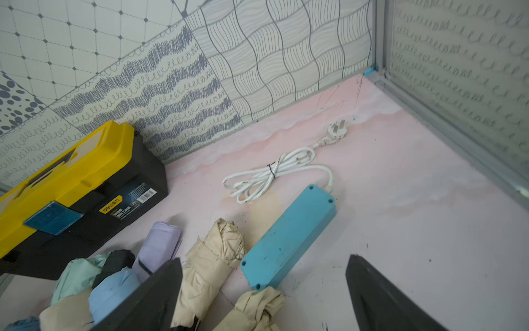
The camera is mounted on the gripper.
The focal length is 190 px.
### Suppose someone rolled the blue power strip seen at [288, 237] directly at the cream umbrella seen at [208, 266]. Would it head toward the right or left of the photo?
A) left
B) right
A

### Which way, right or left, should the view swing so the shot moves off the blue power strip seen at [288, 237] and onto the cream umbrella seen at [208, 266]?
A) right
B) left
B

